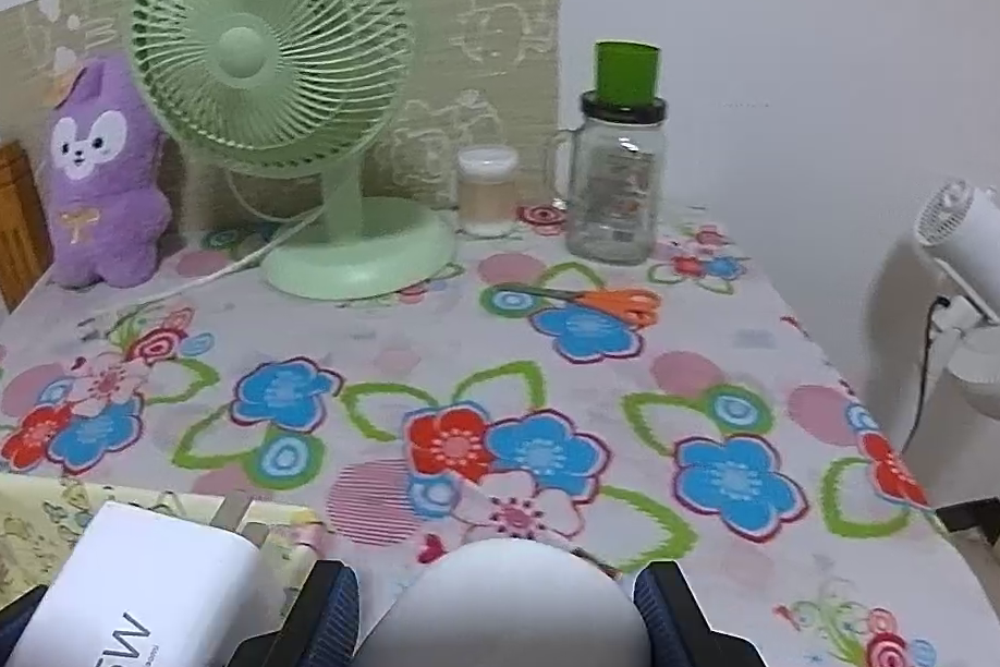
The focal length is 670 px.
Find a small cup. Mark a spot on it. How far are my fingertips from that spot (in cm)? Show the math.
Where the fingertips would meet: pixel (501, 593), depth ≈ 12.9 cm
Small cup: pixel (488, 192), depth ≈ 58.4 cm
Forward = object depth - fingertip depth = 58.4 - 12.9 = 45.5 cm
Right of the fingertips ≈ -0.7 cm
Down from the fingertips ≈ -23.1 cm
Distance = sqrt(forward^2 + right^2 + down^2) = sqrt(45.5^2 + (-0.7)^2 + (-23.1)^2) = 51.0 cm
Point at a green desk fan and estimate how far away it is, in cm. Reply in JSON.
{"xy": [284, 77], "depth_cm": 37.2}
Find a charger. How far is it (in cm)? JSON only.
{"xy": [132, 633], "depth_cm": 10.9}
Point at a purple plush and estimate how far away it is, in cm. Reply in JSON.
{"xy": [105, 176], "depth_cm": 49.9}
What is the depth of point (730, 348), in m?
0.47
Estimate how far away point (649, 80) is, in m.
0.47
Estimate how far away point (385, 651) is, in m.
0.11
